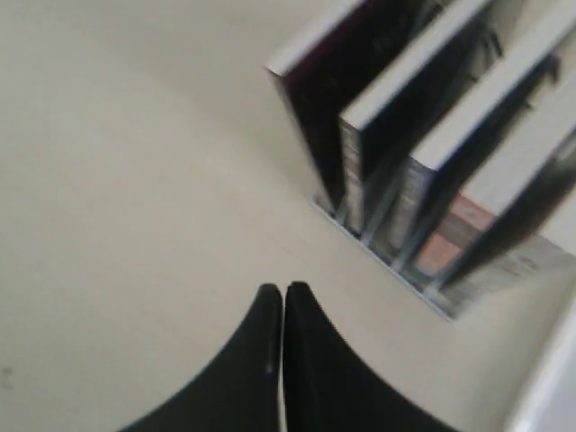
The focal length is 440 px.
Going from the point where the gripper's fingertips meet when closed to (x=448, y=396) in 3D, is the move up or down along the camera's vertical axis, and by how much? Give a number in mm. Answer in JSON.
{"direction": "down", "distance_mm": 116}

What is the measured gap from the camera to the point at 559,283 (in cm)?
34.3

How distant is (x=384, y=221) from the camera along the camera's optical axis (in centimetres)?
32.7

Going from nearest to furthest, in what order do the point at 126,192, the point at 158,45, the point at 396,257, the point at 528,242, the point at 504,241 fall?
1. the point at 528,242
2. the point at 504,241
3. the point at 396,257
4. the point at 126,192
5. the point at 158,45

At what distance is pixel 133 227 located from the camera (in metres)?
0.433

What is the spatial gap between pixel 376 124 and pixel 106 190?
1.123ft

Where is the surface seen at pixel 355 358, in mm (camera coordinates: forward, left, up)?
(82, -13, -30)

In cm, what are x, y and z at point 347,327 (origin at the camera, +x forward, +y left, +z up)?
(36.1, -5.0, -10.5)

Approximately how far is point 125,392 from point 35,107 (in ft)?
1.123

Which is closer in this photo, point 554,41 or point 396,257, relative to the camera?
point 554,41

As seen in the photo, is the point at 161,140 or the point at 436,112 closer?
the point at 436,112

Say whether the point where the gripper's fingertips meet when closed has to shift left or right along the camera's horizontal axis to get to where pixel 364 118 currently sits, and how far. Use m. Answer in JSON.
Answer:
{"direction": "right", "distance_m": 0.034}

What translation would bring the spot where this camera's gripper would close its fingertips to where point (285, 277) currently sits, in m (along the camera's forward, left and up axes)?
(0.264, 0.000, -0.038)

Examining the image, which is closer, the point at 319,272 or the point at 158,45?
the point at 319,272

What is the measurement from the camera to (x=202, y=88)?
484 mm

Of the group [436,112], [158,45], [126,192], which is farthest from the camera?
[158,45]

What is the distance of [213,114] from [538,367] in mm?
363

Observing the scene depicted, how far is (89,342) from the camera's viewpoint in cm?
39.8

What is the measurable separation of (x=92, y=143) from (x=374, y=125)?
0.380 metres

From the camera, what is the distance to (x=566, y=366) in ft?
1.044

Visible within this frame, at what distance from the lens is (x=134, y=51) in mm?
522

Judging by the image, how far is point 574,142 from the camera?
171mm

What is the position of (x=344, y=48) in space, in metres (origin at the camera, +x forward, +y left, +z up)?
(0.212, -0.027, 0.071)

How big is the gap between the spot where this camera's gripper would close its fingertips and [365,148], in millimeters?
109

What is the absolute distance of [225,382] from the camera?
0.072 meters

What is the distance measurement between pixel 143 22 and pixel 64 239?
275 millimetres

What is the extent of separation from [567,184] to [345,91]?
0.115 m
